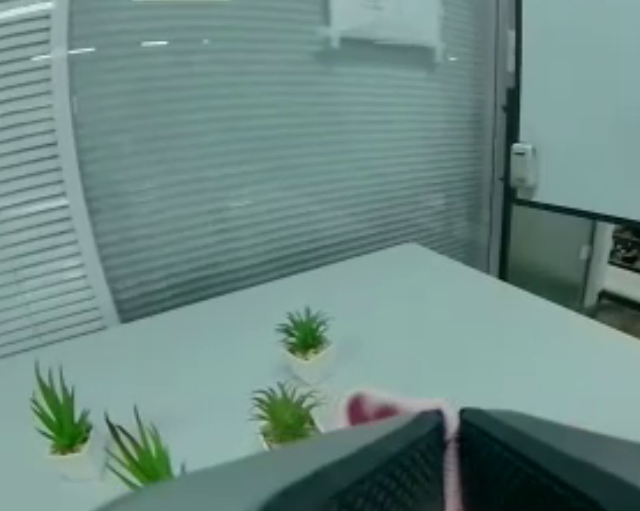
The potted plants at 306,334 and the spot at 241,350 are 14.8 centimeters apart.
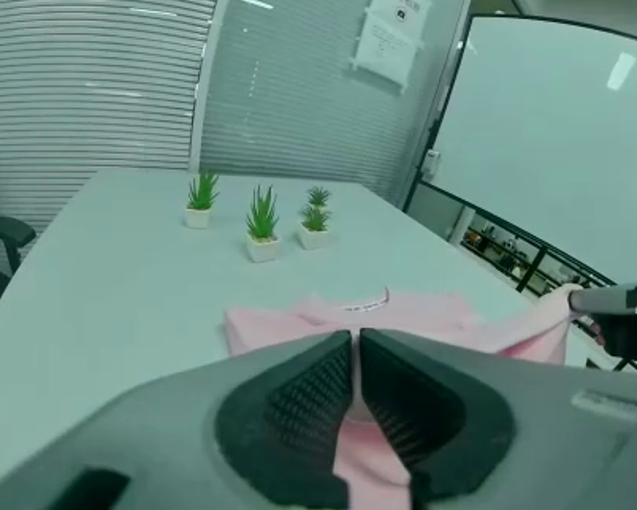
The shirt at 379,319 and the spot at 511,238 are 225.7 centimeters apart.
